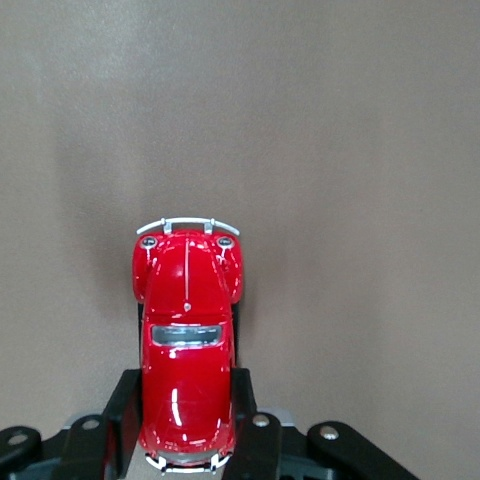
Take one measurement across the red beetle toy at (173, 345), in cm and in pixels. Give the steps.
True size ≈ 3.6 cm
Endpoints: (140, 345), (235, 345)
Size in pixels = 235 − 140 = 95 px
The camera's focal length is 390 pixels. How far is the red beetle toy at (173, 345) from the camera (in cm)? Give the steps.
Distance = focal length × true size ÷ size in pixels = 390 × 3.6 ÷ 95 = 14.8 cm
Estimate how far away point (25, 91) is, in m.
0.162
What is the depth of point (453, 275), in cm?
18.4
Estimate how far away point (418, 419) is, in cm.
19.3
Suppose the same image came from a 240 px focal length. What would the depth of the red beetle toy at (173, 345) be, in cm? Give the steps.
Distance = focal length × true size ÷ size in pixels = 240 × 3.6 ÷ 95 = 9.1 cm
